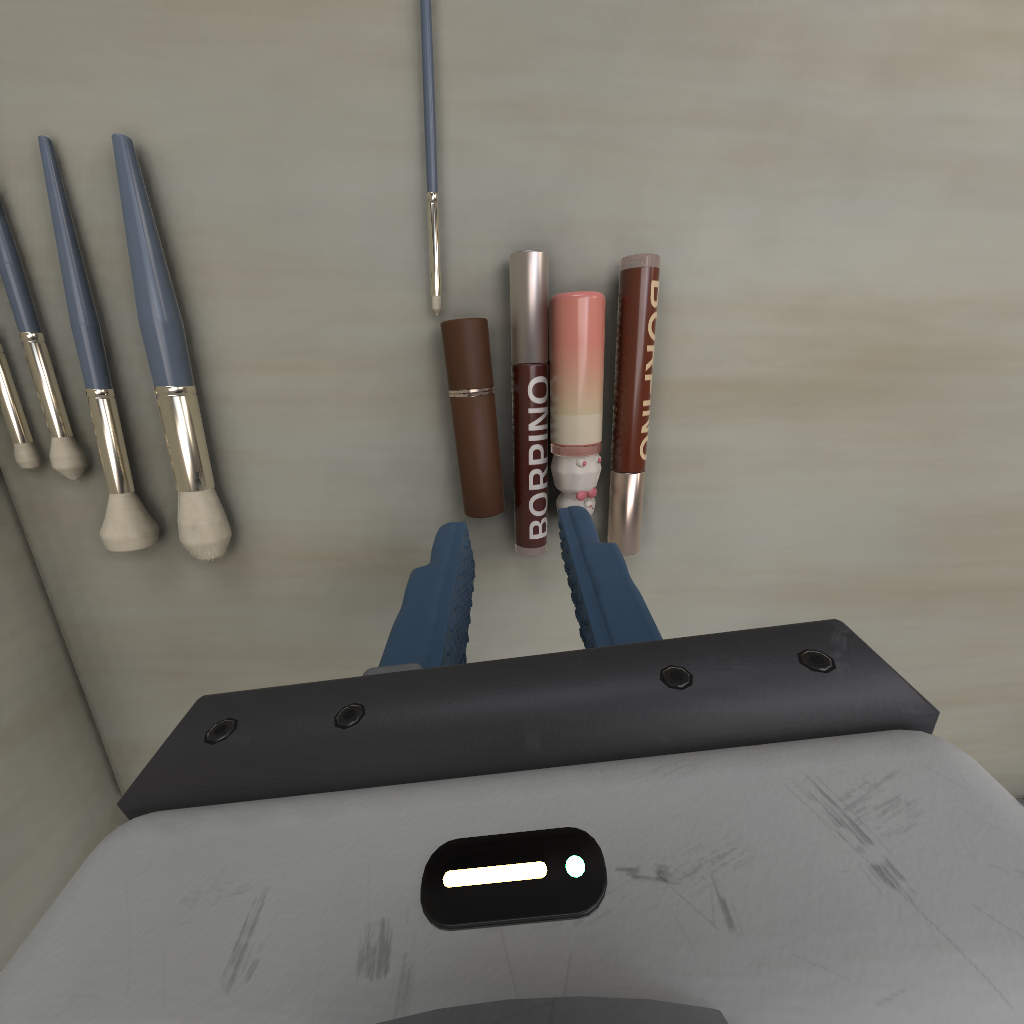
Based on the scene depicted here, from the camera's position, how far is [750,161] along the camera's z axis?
18.6 centimetres

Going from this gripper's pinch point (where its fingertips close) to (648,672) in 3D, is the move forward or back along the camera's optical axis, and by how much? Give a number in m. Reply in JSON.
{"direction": "back", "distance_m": 0.095}

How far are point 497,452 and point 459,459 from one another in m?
0.018

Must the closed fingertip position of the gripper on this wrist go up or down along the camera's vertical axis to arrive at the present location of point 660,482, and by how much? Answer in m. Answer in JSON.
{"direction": "up", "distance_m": 0.025}

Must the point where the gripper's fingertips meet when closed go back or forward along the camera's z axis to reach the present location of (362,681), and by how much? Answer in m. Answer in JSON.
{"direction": "back", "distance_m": 0.088}

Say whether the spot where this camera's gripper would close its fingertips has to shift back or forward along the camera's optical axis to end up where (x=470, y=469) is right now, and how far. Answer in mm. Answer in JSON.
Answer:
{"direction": "forward", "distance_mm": 39}

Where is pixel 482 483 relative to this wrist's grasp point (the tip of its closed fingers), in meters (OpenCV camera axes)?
(-0.015, -0.023, 0.041)

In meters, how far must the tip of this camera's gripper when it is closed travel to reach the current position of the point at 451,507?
0.073

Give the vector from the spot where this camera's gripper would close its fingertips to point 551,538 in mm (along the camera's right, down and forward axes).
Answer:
(20, 4, 74)

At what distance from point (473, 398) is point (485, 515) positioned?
0.054 metres

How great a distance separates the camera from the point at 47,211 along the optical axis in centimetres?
17.7

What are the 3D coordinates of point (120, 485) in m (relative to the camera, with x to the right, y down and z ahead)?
(-0.178, -0.012, 0.202)

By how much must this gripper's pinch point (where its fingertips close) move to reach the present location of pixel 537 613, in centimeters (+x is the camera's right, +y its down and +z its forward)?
(1.3, 4.8, 8.8)

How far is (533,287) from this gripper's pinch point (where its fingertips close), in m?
0.103

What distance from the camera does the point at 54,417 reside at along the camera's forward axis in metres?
0.195

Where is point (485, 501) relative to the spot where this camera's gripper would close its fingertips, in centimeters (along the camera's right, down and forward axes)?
(-1.4, -1.5, 4.4)

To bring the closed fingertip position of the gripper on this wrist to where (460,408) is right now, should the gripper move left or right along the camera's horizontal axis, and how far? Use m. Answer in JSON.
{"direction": "left", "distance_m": 0.024}

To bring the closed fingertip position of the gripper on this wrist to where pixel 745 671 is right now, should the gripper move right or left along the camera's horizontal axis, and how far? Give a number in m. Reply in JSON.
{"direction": "right", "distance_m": 0.034}

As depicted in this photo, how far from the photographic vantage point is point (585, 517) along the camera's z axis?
0.486 ft

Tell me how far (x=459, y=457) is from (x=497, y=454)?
1.8 centimetres
